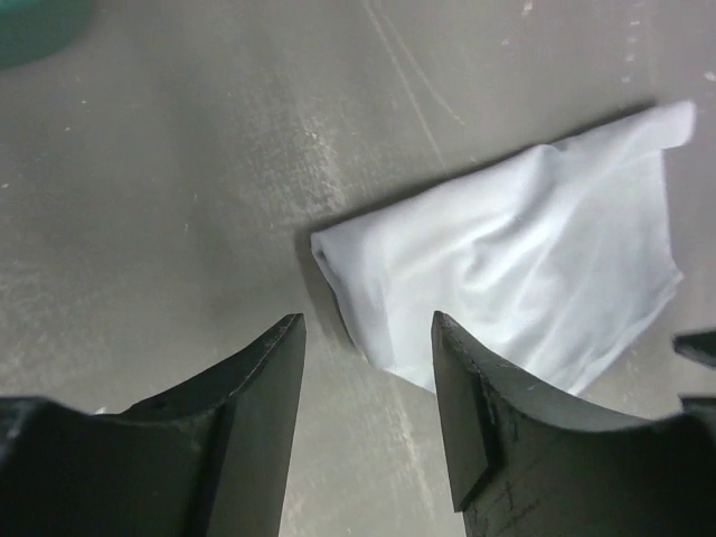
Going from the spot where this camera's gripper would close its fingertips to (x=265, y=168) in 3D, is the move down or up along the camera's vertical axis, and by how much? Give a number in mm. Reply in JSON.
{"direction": "up", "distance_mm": 55}

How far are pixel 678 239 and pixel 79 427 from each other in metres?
0.353

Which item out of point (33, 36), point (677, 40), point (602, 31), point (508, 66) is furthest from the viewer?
point (677, 40)

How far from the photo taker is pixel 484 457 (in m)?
0.081

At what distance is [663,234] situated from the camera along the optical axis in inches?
11.26

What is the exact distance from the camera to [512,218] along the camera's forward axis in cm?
21.8

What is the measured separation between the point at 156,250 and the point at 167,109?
46mm

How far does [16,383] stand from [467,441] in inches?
5.43

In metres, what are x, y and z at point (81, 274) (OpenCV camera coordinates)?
(-0.090, 0.002, 0.137)

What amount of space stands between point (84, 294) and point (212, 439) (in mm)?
101

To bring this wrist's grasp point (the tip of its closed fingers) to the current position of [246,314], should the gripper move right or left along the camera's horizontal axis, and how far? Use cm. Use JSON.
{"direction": "left", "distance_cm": 4.5}

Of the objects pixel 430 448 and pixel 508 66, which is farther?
pixel 430 448

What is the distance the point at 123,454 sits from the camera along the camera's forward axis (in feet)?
0.157

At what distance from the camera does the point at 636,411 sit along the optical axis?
0.322 meters

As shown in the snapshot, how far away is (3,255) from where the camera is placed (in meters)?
0.127

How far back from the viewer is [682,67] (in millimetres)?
255

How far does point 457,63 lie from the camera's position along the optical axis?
184 millimetres

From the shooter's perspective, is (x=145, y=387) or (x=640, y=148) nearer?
(x=145, y=387)

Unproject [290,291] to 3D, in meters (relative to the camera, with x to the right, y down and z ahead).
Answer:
(-0.029, 0.009, 0.172)

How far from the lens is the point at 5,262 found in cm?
12.8

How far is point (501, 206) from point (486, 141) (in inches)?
1.27

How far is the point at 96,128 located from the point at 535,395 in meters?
0.140

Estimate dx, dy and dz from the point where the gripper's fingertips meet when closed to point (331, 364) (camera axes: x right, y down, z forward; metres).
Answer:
(-0.015, 0.022, 0.039)

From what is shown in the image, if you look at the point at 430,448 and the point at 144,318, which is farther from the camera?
the point at 430,448

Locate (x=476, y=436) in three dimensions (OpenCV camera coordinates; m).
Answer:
(0.023, 0.034, 0.088)

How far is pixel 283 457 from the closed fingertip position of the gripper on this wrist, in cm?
5.1

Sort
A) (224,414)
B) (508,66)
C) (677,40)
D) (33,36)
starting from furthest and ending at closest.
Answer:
(677,40) > (508,66) > (33,36) > (224,414)
